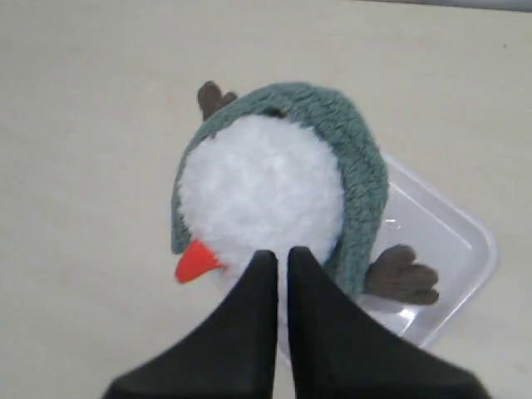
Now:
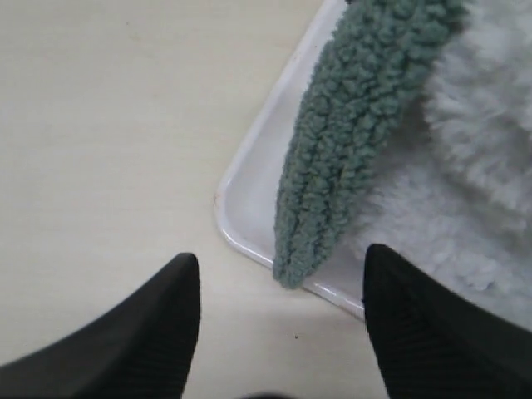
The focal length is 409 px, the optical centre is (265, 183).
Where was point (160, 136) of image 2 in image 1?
[157, 155]
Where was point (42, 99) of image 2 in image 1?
[106, 117]
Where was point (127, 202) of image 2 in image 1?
[129, 188]
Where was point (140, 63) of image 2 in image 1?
[162, 108]
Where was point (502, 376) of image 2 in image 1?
on the gripper
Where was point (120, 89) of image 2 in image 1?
[146, 121]
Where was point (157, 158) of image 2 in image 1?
[151, 167]
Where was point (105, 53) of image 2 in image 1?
[145, 97]
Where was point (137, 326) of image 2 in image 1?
on the gripper
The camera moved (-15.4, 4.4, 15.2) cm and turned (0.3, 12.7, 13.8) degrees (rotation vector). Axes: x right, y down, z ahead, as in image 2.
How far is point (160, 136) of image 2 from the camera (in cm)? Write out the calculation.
Match in image 1: (157, 155)
Lens distortion: small
With the camera's turn undone = (157, 155) rotated by (-0.3, -12.7, -13.8) degrees = (49, 195)
Shift in x = 49 - 160 = -111 px
Pixels from centre = 49 - 265 = -216 px
Depth = (focal length * move right - pixels from centre * move ahead) / shift = (409 * (-15.4) - (-216) * 15.2) / (-111) = (-6298.6 - (-3283.2)) / (-111) = -3015.4 / (-111) = 27.2 cm
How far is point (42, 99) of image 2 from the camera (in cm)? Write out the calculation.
Match in image 1: (106, 117)
Lens distortion: small
With the camera's turn undone = (106, 117) rotated by (-0.3, -12.7, -13.8) degrees = (-22, 168)
Shift in y = 168 - 99 = 69 px
Pixels from centre = 168 - 183 = -15 px
Depth = (focal length * move down - pixels from centre * move ahead) / shift = (409 * 4.4 - (-15) * 15.2) / 69 = (1799.6 - (-228)) / 69 = 2027.6 / 69 = 29.4 cm
